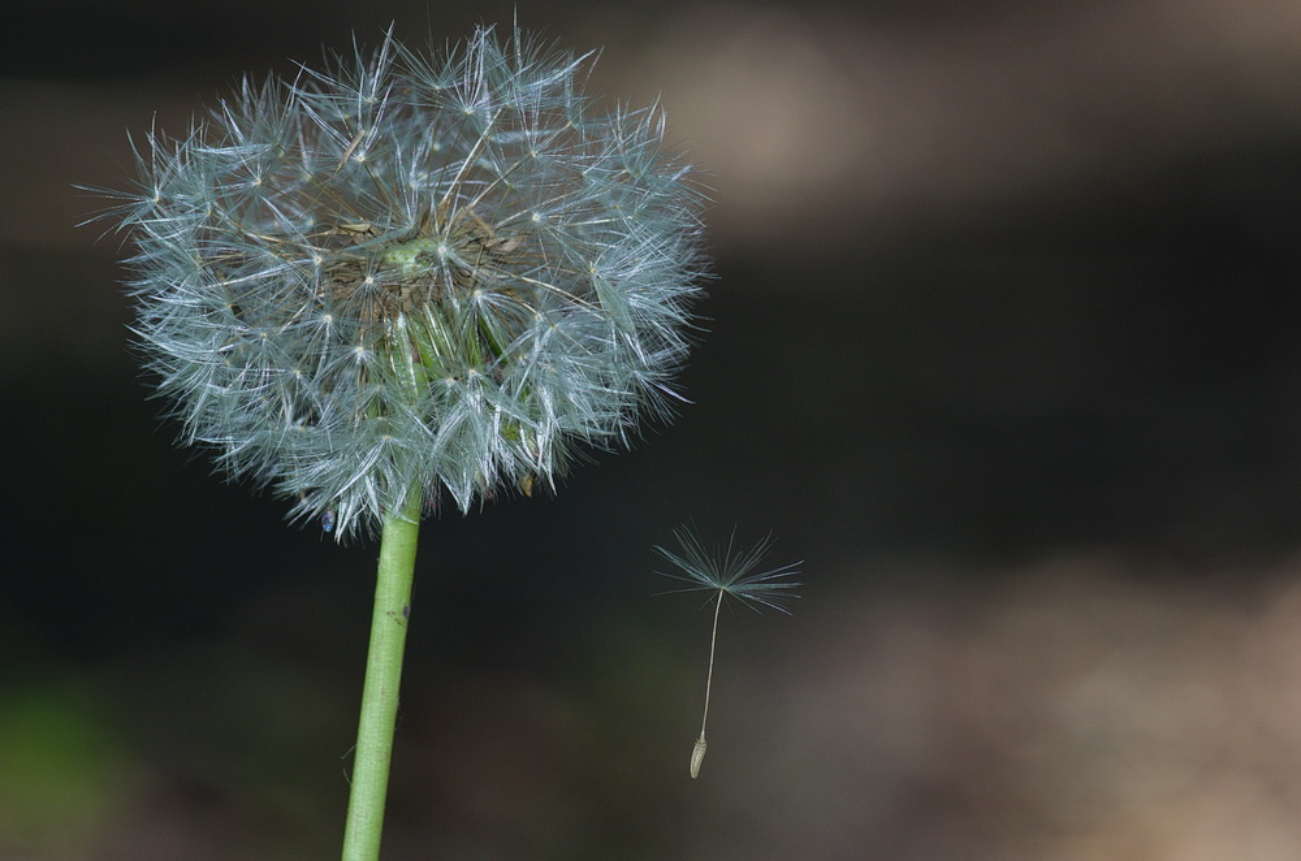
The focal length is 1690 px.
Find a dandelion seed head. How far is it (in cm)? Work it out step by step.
Pixel: (411, 277)
Endpoints: (141, 308), (697, 241)
Size in pixels = √((697 − 141)² + (308 − 241)²) = 560 px
Physical size ≈ 3.4 cm
Distance = focal length × physical size / size in pixels = 1690 × 3.4 / 560 = 10.3 cm
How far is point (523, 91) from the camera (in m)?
0.104
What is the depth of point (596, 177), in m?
0.104
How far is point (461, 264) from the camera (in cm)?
9.6
